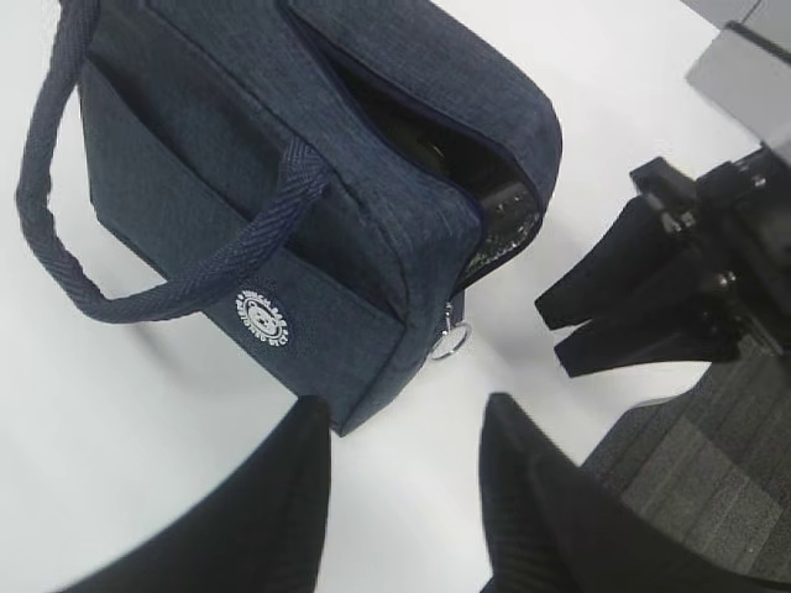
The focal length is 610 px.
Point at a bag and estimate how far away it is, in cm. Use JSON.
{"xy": [323, 166], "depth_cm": 21.7}
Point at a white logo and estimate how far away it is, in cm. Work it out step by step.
Pixel: (262, 318)
Endpoints: (241, 294), (284, 343)
Span in pixels = √((284 − 241)² + (343 − 294)²) = 65 px
Real span ≈ 3.4 cm
Distance from the camera = focal length × real span / span in pixels = 610 × 3.4 / 65 = 31.9 cm
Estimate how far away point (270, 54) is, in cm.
23.9
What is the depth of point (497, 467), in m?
0.103
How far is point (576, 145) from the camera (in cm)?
53.4
